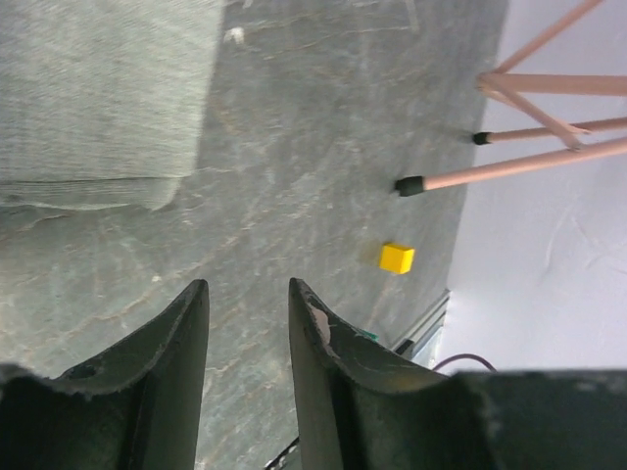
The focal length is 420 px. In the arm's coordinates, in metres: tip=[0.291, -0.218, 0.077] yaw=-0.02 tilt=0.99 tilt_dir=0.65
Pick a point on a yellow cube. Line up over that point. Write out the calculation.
Yellow cube: pixel (397, 254)
Spot straight below the gripper: (127, 245)
Error right in the picture: about 0.311 m
Error up in the picture: about -0.096 m
Picture right, in the arm's axes = (cos(yaw), sin(yaw)) = (cos(-0.02), sin(-0.02)) = (1.000, -0.020)
Picture up, in the arm's axes = (-sin(yaw), cos(yaw)) = (0.020, 1.000)
Move = error right * picture right + error up * picture up = 0.311 * (1.000, -0.020) + (-0.096) * (0.020, 1.000) = (0.309, -0.102) m
Target = tip + move = (0.291, -0.218) + (0.309, -0.102) = (0.600, -0.320) m
Length of the move = sqrt(0.309^2 + (-0.102)^2) = 0.325 m
Already lined up (within 0.02 m)? 0.325 >= 0.02, so no
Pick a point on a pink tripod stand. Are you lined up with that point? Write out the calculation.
Pink tripod stand: pixel (501, 85)
Spot straight below the gripper: (127, 245)
Error right in the picture: about 0.443 m
Error up in the picture: about 0.071 m
Picture right, in the arm's axes = (cos(yaw), sin(yaw)) = (cos(-0.02), sin(-0.02)) = (1.000, -0.020)
Picture up, in the arm's axes = (-sin(yaw), cos(yaw)) = (0.020, 1.000)
Move = error right * picture right + error up * picture up = 0.443 * (1.000, -0.020) + 0.071 * (0.020, 1.000) = (0.444, 0.062) m
Target = tip + move = (0.291, -0.218) + (0.444, 0.062) = (0.735, -0.156) m
Length of the move = sqrt(0.444^2 + 0.062^2) = 0.448 m
Lined up (within 0.02 m)? 0.448 >= 0.02, so no
